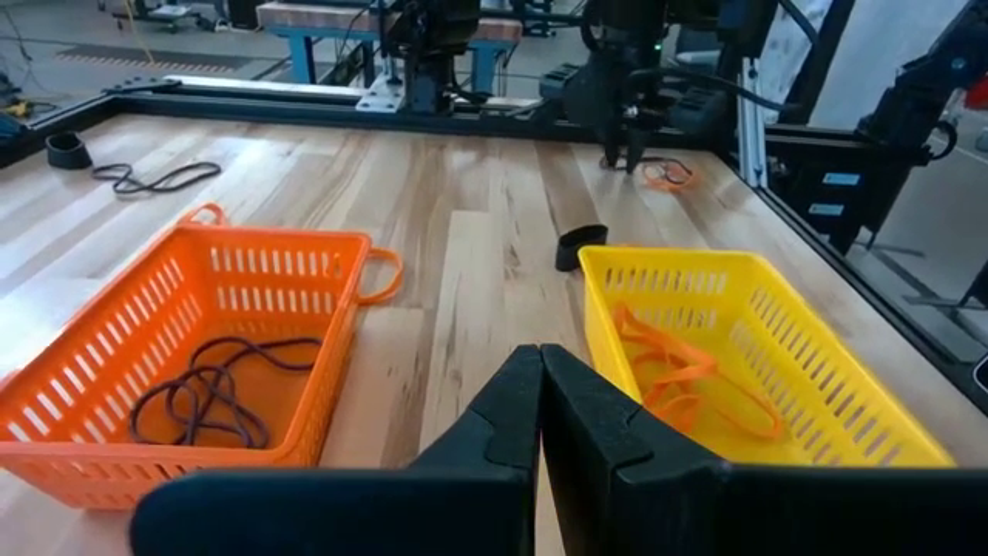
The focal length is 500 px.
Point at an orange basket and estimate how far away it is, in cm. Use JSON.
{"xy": [255, 284], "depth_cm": 29.3}
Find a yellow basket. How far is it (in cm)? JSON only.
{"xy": [715, 295], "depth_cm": 30.5}
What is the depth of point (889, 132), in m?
0.637
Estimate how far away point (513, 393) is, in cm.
7.9
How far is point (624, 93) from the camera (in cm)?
44.6
